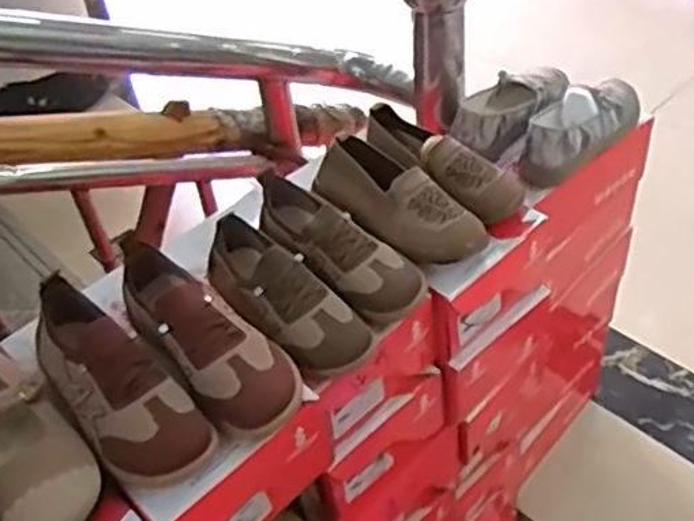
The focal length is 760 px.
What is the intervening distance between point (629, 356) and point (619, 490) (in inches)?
13.37

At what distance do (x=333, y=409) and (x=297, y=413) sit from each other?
108 mm

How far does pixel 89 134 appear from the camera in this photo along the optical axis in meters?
1.05

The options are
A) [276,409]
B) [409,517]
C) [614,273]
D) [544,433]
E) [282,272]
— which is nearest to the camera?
[276,409]

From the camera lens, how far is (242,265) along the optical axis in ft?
2.79

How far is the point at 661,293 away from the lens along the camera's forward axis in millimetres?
2294

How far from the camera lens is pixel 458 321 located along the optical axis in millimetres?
879

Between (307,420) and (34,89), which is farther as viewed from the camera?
(34,89)

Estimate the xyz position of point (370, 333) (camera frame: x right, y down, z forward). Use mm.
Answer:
(23, 74, 768)

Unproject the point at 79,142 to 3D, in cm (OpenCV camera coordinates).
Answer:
(-36.6, -16.2, 104.3)

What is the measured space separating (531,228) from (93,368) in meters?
0.52

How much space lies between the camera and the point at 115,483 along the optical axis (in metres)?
0.66

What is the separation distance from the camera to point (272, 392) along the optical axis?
0.69m

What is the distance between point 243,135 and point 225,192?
0.374ft

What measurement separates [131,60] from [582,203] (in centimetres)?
65.2

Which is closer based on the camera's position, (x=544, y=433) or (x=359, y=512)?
(x=359, y=512)

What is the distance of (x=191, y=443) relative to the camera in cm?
66.5

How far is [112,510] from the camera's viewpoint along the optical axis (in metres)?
0.65

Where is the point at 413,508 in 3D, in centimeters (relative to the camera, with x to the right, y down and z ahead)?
(9.0, 33.4, 102.4)

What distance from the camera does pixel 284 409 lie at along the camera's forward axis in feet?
2.25

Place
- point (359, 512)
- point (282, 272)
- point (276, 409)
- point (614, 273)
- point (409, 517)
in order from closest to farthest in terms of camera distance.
point (276, 409) → point (282, 272) → point (359, 512) → point (409, 517) → point (614, 273)

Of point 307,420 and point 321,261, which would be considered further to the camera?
point 321,261

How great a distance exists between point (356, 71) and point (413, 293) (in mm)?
490
